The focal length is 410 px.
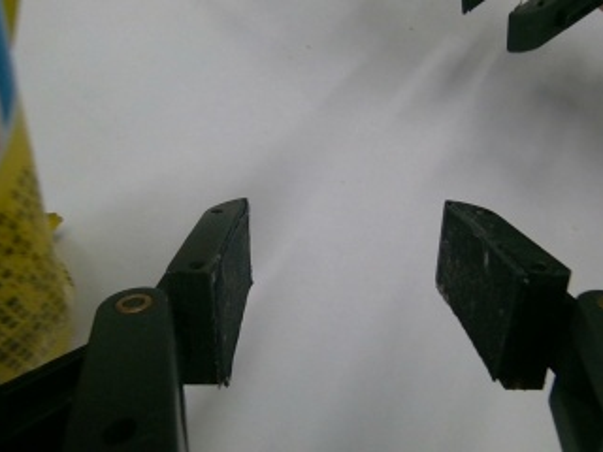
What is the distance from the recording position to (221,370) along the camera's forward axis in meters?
0.080

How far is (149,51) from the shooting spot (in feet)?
0.641

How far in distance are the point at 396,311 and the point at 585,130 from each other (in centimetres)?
22.0

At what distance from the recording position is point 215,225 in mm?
93

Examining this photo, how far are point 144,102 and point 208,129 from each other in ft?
0.098

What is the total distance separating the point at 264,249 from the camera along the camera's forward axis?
0.562ft

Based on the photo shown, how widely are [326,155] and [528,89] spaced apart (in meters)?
0.181

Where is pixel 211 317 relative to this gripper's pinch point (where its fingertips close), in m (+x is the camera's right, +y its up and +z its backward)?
(-0.027, -0.015, 0.036)

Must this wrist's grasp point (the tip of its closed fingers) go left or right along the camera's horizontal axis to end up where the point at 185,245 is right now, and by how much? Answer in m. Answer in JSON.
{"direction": "left", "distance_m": 0.035}

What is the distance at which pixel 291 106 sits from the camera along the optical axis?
20.9 centimetres

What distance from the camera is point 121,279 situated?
148 mm

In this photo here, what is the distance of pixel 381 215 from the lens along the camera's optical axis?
19.9 centimetres

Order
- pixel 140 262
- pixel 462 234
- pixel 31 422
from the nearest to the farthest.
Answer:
pixel 31 422, pixel 462 234, pixel 140 262

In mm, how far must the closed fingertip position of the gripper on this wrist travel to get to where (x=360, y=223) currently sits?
84

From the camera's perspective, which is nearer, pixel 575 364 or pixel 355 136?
pixel 575 364

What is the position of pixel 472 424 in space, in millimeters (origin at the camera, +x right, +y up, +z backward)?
(71, -83, -168)

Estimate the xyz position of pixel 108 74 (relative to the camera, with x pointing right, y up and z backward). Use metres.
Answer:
(-0.086, 0.068, -0.183)

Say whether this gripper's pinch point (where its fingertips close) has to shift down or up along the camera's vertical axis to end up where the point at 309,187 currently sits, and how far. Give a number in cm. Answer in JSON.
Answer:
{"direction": "up", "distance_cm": 2.0}

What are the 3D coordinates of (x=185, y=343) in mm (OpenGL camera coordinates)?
(-22, -22, -77)

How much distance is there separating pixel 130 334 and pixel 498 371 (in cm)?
6.8

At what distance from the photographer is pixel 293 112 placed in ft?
0.683

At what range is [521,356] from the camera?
77mm

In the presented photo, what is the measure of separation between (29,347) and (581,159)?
317 millimetres

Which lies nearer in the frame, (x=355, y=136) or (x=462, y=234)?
(x=462, y=234)

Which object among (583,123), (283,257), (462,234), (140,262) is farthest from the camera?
(583,123)

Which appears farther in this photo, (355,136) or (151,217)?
(355,136)

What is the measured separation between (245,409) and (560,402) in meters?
0.102
